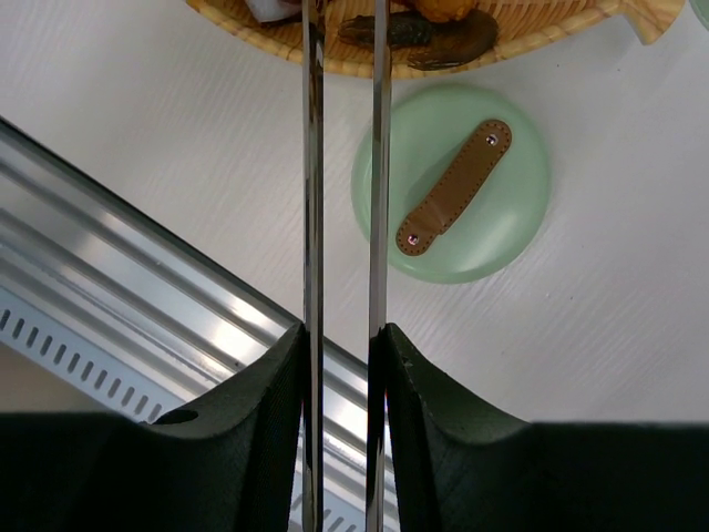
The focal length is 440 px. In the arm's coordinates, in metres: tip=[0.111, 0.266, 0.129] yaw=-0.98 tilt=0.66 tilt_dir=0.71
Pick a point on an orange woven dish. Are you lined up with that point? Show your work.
Orange woven dish: at (277, 39)
Where the gripper would land if lowered straight down: (364, 259)
Offset right in the picture ~ -0.042 m
Offset up in the picture ~ 0.116 m
Picture right, in the arm's axes = (cos(yaw), sin(yaw)) = (cos(-0.98), sin(-0.98)) = (0.557, -0.830)
Picture up, in the arm's axes = (-sin(yaw), cos(yaw)) = (0.830, 0.557)
Move = offset right * picture right + offset up * picture up = -0.042 * (0.557, -0.830) + 0.116 * (0.830, 0.557) = (0.073, 0.099) m
Goal = tip + move = (0.111, 0.266) + (0.073, 0.099) = (0.184, 0.365) m
Length of the move = sqrt(0.073**2 + 0.099**2) = 0.123 m
Lined up (within 0.02 m)? 0.123 >= 0.02, so no
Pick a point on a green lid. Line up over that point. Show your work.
Green lid: at (451, 183)
Where the gripper would land if lowered straight down: (364, 259)
Offset right in the picture ~ 0.044 m
Offset up in the picture ~ 0.048 m
Picture right, in the arm's axes = (cos(yaw), sin(yaw)) = (cos(-0.98), sin(-0.98)) = (0.557, -0.830)
Picture up, in the arm's axes = (-sin(yaw), cos(yaw)) = (0.830, 0.557)
Move = offset right * picture right + offset up * picture up = 0.044 * (0.557, -0.830) + 0.048 * (0.830, 0.557) = (0.064, -0.010) m
Goal = tip + move = (0.111, 0.266) + (0.064, -0.010) = (0.175, 0.256) m
Length of the move = sqrt(0.064**2 + (-0.010)**2) = 0.065 m
Lined up already (within 0.02 m)? 0.065 >= 0.02, so no
